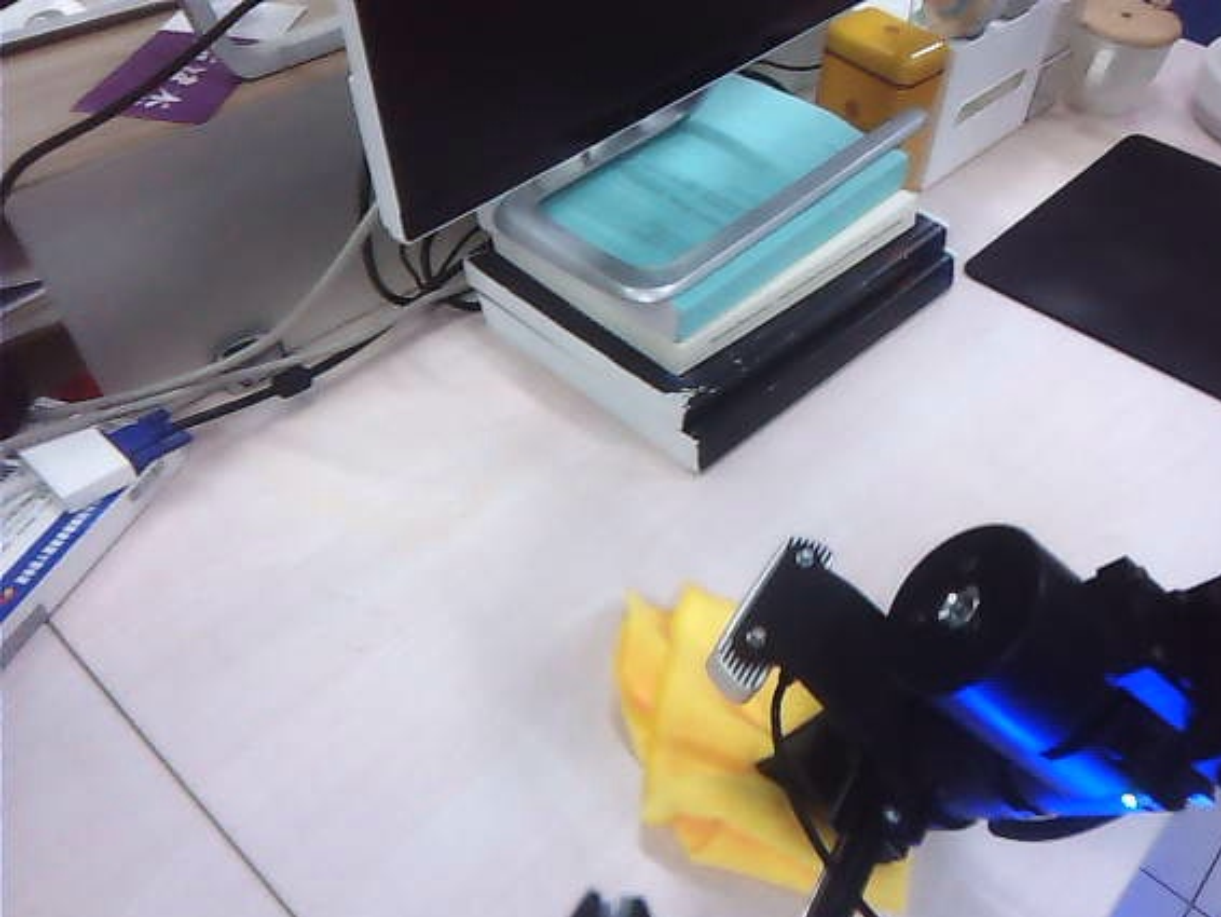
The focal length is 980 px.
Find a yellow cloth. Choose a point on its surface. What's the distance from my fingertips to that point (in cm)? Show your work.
Where the fingertips would meet: at (612, 913), depth ≈ 9.5 cm
Yellow cloth: at (702, 743), depth ≈ 47.4 cm
Ahead = object depth - fingertip depth = 47.4 - 9.5 = 37.9 cm
Right of the fingertips ≈ 0.6 cm
Down from the fingertips ≈ 7.0 cm
Straight-line distance = √(ahead² + right² + down²) = √(37.9² + 0.6² + 7.0²) = 38.5 cm
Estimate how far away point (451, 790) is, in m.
0.474
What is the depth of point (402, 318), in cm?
68.6
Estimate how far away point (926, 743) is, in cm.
36.3
